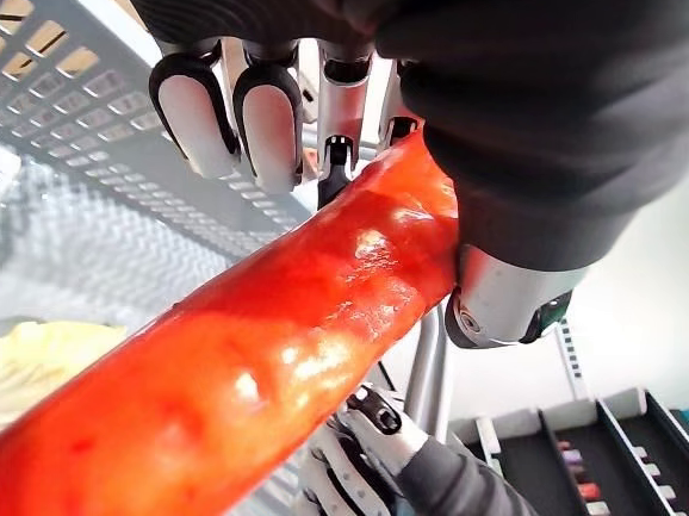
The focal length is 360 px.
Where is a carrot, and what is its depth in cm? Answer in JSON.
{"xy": [184, 417], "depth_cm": 7.2}
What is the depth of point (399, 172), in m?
0.099
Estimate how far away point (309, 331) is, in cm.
8.3
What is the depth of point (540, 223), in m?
0.067
